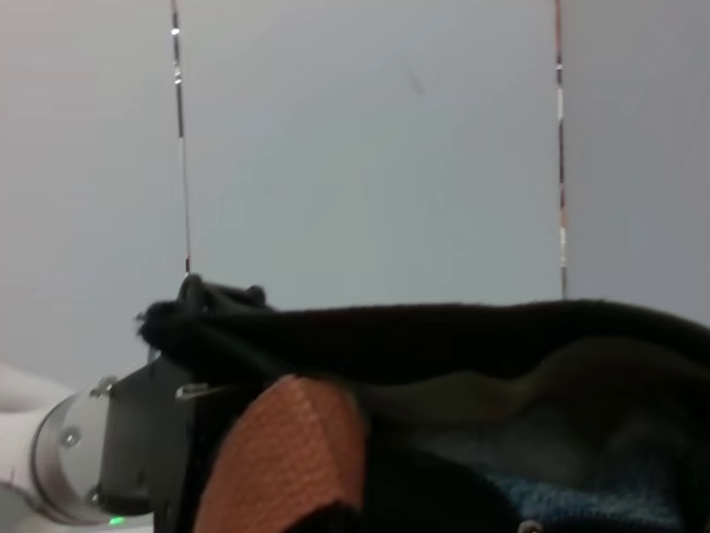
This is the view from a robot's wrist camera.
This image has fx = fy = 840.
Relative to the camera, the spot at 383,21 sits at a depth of 82.9 cm.
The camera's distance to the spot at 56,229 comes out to 77.3 cm.
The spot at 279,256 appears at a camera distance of 82.6 cm.
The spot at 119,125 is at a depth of 77.8 cm.
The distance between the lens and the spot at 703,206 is 73.2 cm.
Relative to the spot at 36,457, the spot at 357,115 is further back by 52.3 cm.
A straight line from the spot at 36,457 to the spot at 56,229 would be 50.1 cm long.
